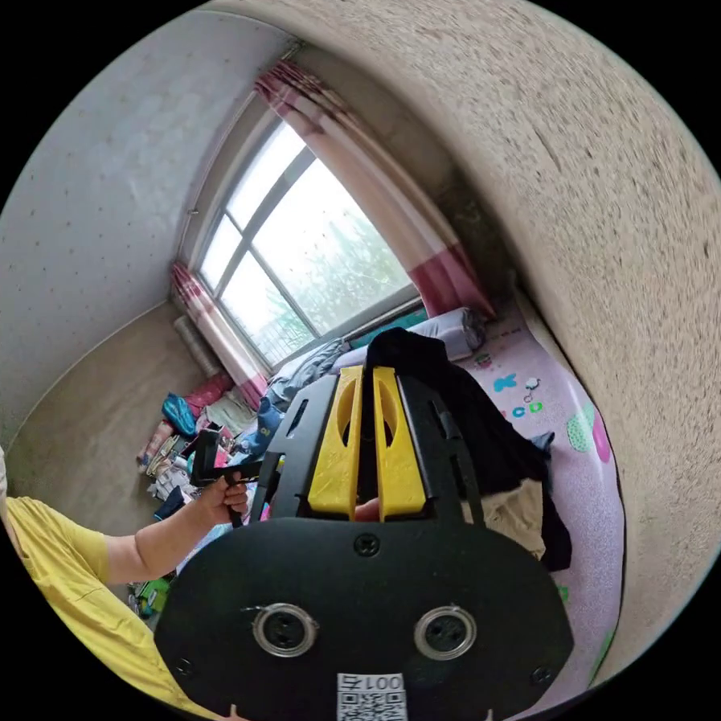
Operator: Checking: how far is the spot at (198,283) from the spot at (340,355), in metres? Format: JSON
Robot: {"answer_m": 2.38}
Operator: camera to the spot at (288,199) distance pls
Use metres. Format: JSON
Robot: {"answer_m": 1.77}
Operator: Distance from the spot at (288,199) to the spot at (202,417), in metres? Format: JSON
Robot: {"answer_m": 2.80}
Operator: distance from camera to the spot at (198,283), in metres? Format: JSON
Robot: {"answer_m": 2.53}
